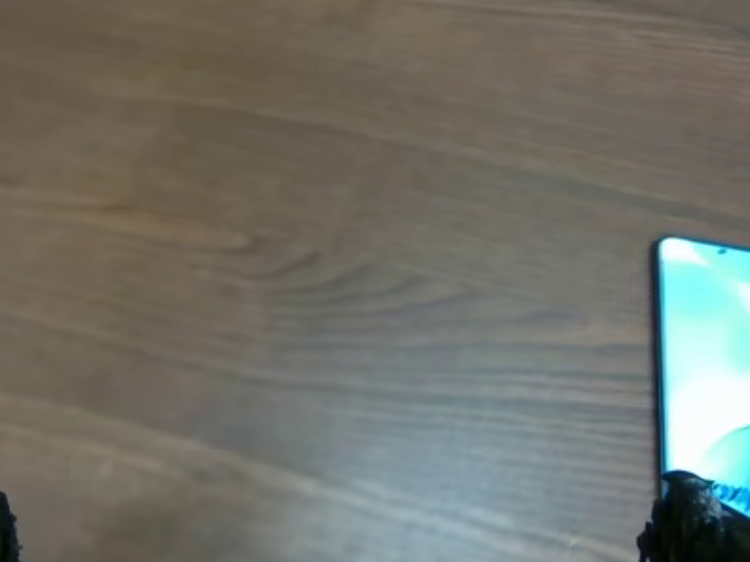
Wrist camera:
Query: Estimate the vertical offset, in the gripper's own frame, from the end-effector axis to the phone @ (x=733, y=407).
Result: Move 115 millimetres down.
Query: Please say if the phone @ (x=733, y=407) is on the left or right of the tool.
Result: Hmm, right.
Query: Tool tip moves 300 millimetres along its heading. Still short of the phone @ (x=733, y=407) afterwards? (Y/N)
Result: N
